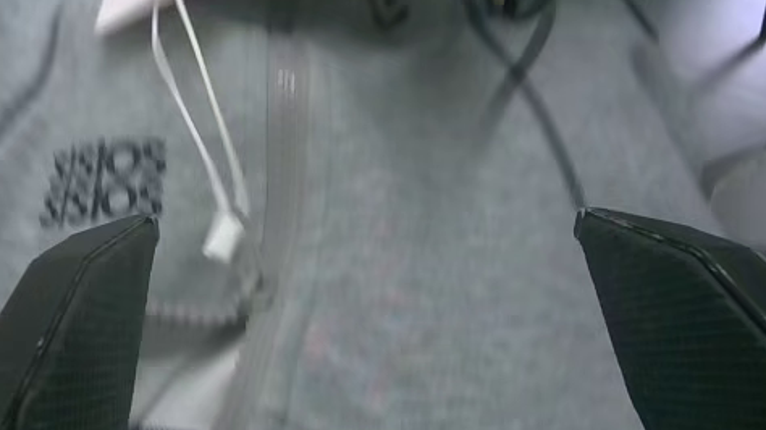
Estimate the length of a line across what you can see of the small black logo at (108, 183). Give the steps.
Actual span ≈ 3.4 cm
Edge pixels: (47, 183), (162, 183)
Span in the image = 162 - 47 = 115 px
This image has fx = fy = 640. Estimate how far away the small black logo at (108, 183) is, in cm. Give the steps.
Distance = focal length · actual span / span in the image = 640 · 3.4 / 115 = 18.9 cm
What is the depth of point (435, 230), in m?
0.19
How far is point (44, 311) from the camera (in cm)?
6.7
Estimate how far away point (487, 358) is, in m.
0.17
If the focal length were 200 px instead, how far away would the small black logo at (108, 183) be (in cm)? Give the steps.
Distance = focal length · actual span / span in the image = 200 · 3.4 / 115 = 5.9 cm
